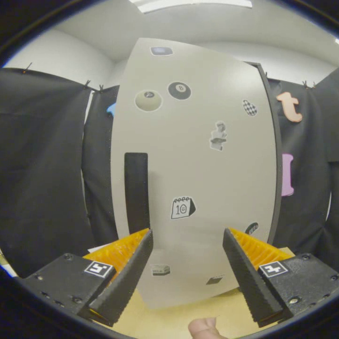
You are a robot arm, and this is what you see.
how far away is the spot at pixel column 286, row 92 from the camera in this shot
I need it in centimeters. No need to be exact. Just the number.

68

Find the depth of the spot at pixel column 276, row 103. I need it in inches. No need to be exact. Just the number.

29

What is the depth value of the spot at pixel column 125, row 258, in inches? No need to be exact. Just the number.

4

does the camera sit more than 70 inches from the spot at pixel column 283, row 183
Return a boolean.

False

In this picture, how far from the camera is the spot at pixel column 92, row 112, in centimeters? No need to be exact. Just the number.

93

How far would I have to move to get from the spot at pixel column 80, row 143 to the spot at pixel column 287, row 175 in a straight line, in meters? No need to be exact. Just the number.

1.39

